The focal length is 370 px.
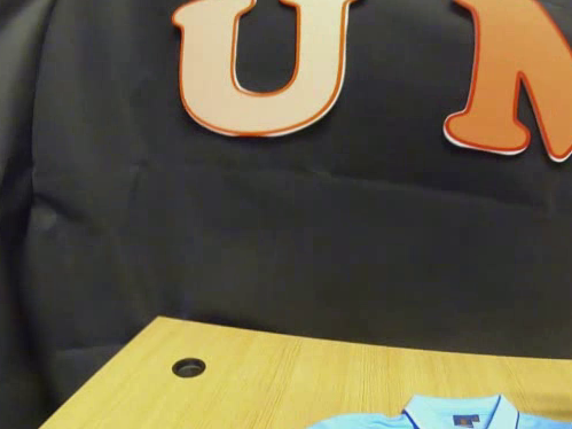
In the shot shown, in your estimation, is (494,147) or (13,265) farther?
(13,265)

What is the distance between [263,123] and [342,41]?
18.9 centimetres

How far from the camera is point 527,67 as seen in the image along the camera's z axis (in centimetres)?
40.9

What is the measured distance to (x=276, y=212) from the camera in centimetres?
58.1

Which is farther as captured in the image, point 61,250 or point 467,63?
point 61,250

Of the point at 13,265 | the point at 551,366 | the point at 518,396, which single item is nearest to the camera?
the point at 518,396

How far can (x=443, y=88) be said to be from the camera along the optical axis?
47.0 centimetres

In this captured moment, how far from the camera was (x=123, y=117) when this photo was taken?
624 mm

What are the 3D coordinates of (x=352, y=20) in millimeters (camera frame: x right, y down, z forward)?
(90, -347, 484)

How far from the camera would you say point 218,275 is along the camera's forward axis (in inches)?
25.14

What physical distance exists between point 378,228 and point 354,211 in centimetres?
4.7

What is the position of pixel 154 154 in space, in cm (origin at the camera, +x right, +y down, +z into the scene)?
(-23.2, -13.1, 62.0)

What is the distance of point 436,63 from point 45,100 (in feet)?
2.480

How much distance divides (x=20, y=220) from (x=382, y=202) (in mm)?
712

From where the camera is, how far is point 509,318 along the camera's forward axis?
1.705 feet

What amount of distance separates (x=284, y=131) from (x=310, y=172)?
0.082 m

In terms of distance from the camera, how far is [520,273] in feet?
1.597

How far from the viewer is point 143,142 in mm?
622

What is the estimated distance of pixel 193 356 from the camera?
0.554 m

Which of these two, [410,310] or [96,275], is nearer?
[410,310]

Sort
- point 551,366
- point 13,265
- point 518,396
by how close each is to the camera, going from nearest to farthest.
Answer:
1. point 518,396
2. point 551,366
3. point 13,265

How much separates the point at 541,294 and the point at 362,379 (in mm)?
342

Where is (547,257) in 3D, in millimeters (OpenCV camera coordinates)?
(405, 52, 465)
